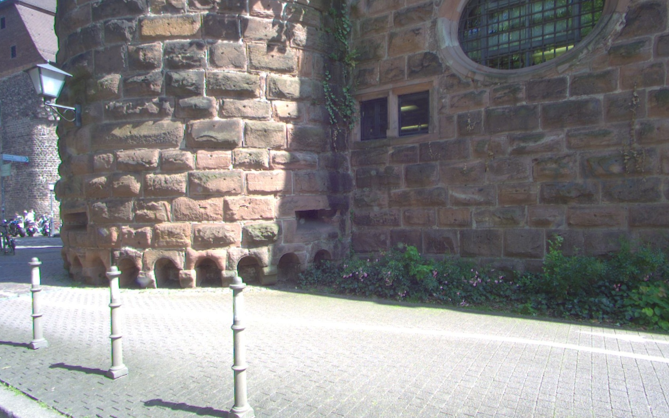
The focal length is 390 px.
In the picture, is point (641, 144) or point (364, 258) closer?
point (641, 144)

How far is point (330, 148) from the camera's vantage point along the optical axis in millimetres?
7712

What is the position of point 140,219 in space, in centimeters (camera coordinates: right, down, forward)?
(-336, 17, 688)

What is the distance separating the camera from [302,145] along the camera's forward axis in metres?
7.36

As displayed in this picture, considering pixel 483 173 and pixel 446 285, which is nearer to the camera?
pixel 446 285

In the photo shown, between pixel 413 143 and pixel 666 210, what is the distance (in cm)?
395

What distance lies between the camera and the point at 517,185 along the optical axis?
6475 millimetres

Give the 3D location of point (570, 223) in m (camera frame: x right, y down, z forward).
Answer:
(3.68, 0.21, 6.06)

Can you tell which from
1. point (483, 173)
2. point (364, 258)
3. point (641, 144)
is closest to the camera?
point (641, 144)

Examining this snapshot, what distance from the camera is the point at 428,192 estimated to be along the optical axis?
726 centimetres

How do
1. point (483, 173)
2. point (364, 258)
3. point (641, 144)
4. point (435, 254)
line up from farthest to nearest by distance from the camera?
point (364, 258) > point (435, 254) > point (483, 173) > point (641, 144)

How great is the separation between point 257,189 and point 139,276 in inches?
111

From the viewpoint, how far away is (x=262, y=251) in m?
7.02

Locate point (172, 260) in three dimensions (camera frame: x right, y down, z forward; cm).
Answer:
(-292, 90, 713)

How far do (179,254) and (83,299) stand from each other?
5.02 feet

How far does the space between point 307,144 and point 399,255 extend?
2588 millimetres

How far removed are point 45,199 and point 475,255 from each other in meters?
40.3

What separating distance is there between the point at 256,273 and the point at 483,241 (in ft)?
13.6

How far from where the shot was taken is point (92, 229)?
7.23 m

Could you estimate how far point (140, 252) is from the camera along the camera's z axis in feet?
22.5

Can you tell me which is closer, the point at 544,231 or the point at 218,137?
the point at 544,231

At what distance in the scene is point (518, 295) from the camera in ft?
19.1

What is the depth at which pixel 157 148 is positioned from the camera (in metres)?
6.83
